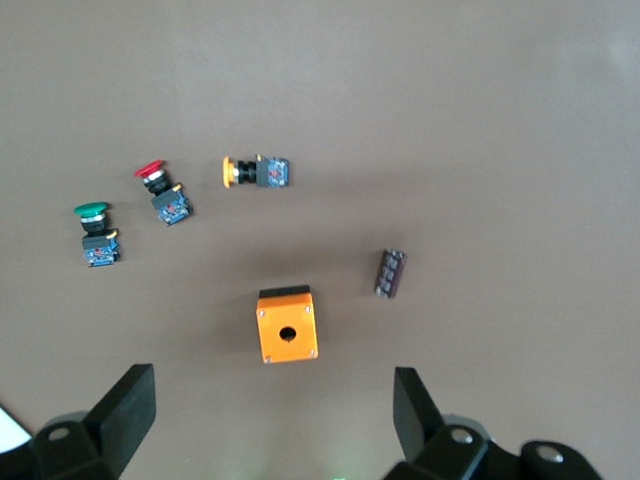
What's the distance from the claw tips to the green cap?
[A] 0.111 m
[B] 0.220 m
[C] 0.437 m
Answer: [C] 0.437 m
